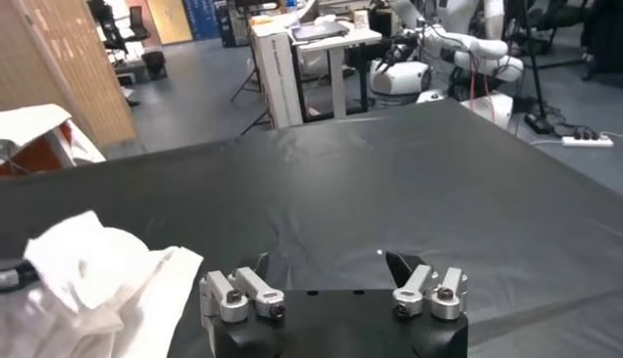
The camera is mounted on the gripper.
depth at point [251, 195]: 0.51 metres
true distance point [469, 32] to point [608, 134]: 1.13 metres
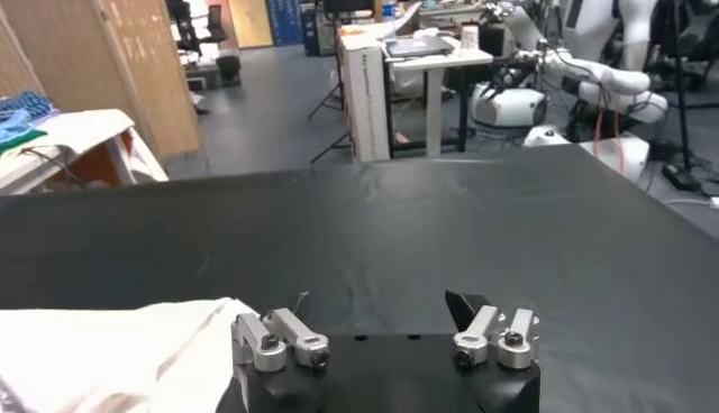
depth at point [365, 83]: 1.29 metres
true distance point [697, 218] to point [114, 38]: 3.01 metres
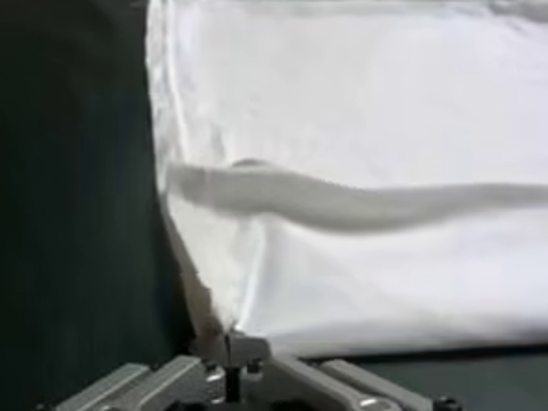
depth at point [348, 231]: 0.29 metres
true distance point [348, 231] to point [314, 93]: 0.12 metres
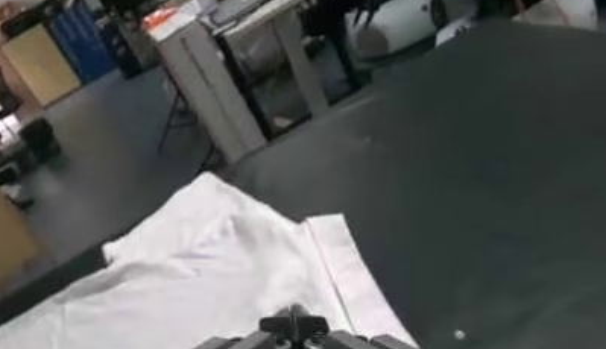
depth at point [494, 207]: 0.38 metres
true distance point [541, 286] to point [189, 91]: 1.10 metres
